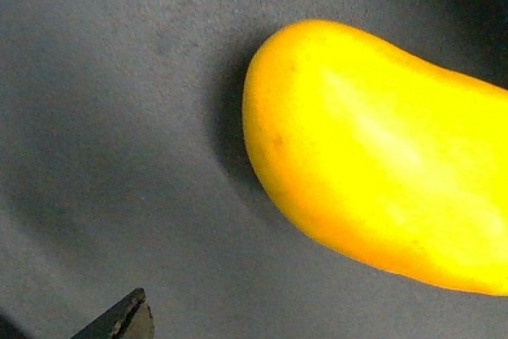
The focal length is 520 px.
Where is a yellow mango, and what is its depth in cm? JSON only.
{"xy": [421, 170], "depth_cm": 12.0}
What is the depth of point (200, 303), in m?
0.164
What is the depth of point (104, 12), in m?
0.134
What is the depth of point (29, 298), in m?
0.146
